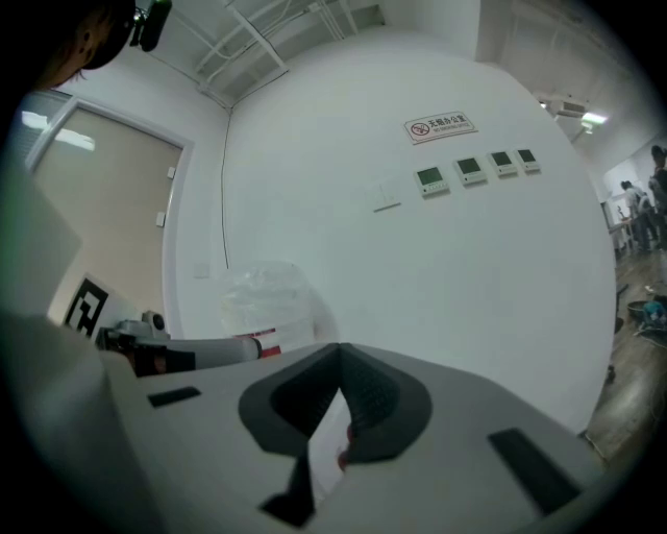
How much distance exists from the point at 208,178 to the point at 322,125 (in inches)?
36.91

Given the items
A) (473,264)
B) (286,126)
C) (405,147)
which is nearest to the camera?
(473,264)

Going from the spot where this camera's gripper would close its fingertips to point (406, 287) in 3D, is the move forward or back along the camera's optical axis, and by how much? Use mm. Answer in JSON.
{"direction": "forward", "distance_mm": 318}

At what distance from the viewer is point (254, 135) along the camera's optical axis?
779 millimetres

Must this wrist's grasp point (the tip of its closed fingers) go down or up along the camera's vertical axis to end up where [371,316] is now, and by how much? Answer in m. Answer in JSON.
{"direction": "down", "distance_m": 0.097}

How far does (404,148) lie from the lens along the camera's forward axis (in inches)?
17.14

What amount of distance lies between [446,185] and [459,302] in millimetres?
346

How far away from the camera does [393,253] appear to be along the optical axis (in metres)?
0.443

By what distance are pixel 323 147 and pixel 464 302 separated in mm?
749

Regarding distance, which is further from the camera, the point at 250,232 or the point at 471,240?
the point at 250,232

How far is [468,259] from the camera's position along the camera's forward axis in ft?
1.179

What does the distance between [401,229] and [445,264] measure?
0.159 meters

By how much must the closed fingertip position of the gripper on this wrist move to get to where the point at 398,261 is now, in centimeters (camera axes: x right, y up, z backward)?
(19.1, 7.0, -33.0)

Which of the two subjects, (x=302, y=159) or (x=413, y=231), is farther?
(x=302, y=159)

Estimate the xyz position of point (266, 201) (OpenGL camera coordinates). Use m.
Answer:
(-0.317, 0.302, -0.660)

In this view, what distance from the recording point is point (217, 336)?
76.2 centimetres

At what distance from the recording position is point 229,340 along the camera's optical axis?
11.0cm

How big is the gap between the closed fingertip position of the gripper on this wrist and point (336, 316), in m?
0.411

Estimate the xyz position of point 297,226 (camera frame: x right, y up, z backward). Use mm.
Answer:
(-143, 154, -580)

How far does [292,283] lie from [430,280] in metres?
0.374

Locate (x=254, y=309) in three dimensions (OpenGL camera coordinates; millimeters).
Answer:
(-185, -97, -333)

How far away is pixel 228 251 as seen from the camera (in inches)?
29.77

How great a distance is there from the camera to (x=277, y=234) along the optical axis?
617mm

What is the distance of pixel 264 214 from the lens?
65.8cm

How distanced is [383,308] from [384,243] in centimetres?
19.3

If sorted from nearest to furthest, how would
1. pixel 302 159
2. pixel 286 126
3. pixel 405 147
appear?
pixel 405 147 < pixel 302 159 < pixel 286 126
